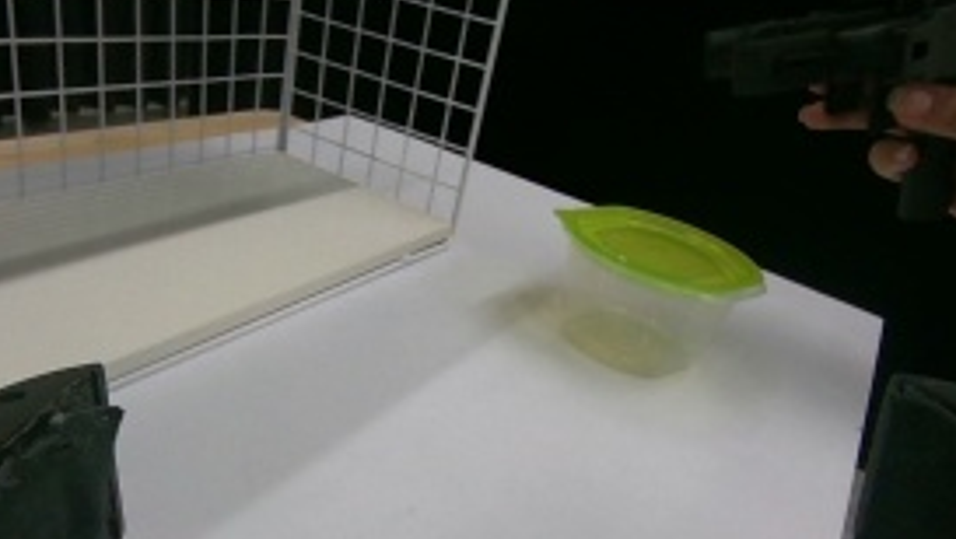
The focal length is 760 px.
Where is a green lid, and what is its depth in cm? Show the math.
Pixel: (698, 253)
Edge pixels: (563, 219), (762, 286)
Size in the image = sqrt((762 - 563)**2 + (286 - 219)**2) = 210 px
True size ~ 11.1 cm
Depth = focal length * true size / size in the image = 760 * 11.1 / 210 = 40.2 cm
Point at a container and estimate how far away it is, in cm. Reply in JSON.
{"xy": [656, 281], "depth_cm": 37.8}
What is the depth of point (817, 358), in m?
0.47
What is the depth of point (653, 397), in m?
0.39
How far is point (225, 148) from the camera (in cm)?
56.8
